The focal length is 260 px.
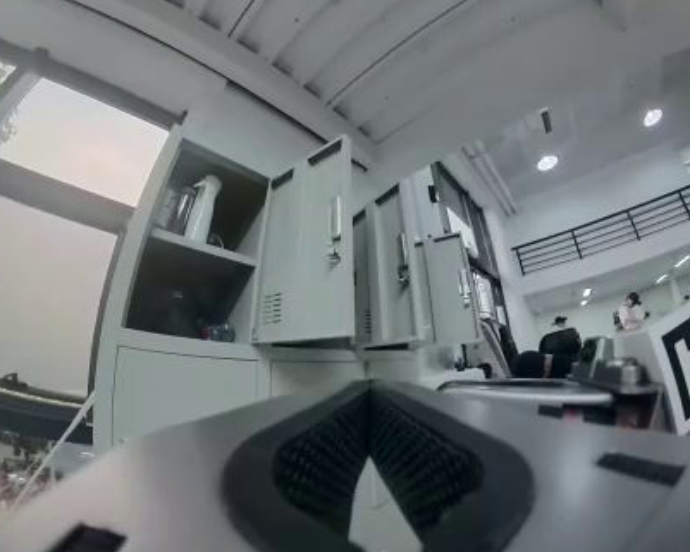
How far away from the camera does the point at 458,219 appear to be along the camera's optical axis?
406.4cm

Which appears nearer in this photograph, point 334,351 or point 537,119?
point 334,351

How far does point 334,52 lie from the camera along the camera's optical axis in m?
1.140

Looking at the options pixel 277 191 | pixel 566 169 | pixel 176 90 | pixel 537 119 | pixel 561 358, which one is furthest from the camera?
pixel 566 169

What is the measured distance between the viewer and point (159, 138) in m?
1.112

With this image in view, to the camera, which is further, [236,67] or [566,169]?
[566,169]

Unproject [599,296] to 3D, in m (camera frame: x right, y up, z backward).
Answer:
(6.176, -0.601, -4.702)

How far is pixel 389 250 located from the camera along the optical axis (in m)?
0.653

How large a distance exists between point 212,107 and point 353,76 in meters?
0.817

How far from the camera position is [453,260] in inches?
35.87

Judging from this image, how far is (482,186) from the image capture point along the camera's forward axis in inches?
187.20

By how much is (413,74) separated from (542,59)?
31.04 inches

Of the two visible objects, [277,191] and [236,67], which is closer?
[277,191]

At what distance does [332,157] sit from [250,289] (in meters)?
0.361

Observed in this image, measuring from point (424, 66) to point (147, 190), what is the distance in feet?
5.024

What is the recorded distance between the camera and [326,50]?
1128mm

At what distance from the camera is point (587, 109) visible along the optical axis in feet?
9.420

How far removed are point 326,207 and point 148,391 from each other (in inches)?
17.69

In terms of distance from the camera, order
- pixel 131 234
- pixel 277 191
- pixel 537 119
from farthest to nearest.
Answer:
1. pixel 537 119
2. pixel 277 191
3. pixel 131 234

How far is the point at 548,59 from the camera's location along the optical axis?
0.948 metres

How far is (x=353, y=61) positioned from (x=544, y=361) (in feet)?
6.806

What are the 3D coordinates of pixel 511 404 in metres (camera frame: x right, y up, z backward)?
(0.092, -0.074, -0.121)

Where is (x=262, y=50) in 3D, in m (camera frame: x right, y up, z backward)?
(-0.475, 1.223, -1.111)
